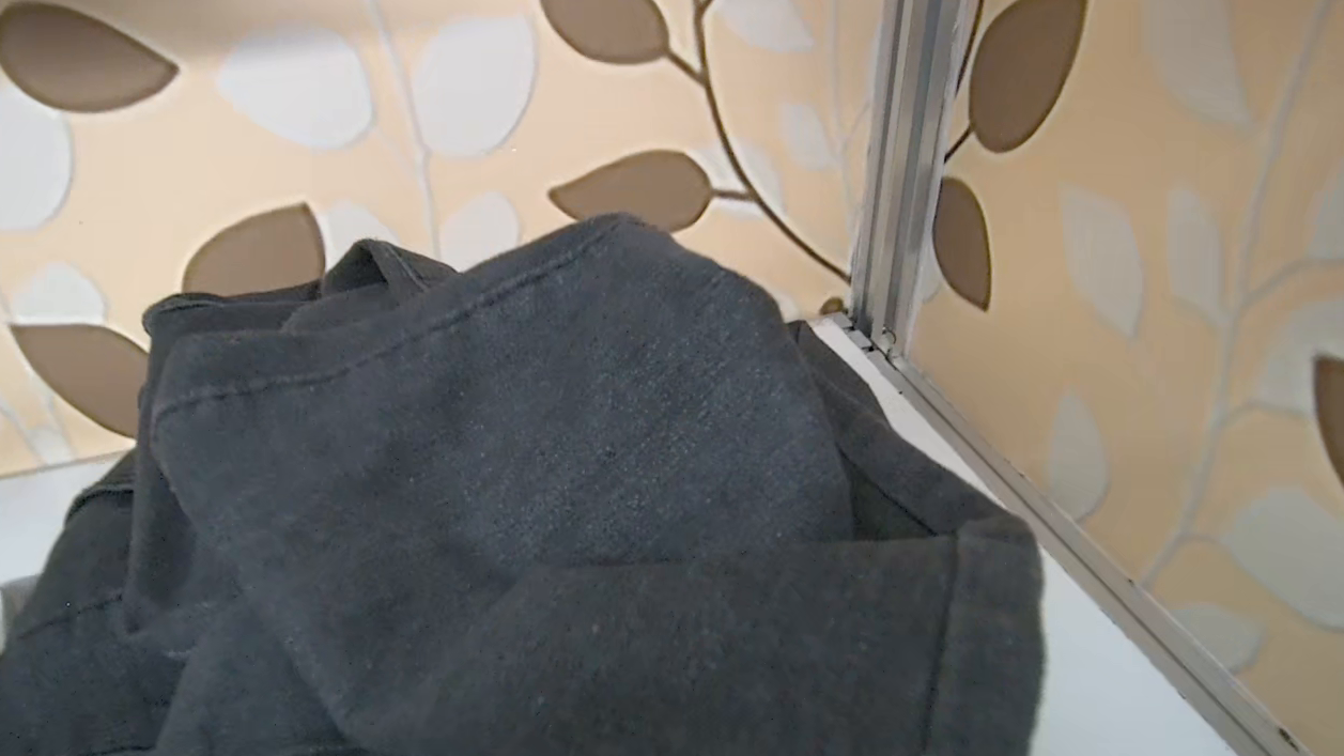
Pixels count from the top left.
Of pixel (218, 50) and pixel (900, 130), pixel (900, 130) is lower.
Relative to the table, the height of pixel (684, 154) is 0.11 meters.
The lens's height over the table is 0.26 meters.
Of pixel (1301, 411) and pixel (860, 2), pixel (1301, 411) is lower.
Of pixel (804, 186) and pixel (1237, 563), pixel (804, 186) is higher.
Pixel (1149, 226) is 0.11 meters above the table.
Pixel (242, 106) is 0.17 meters above the table.
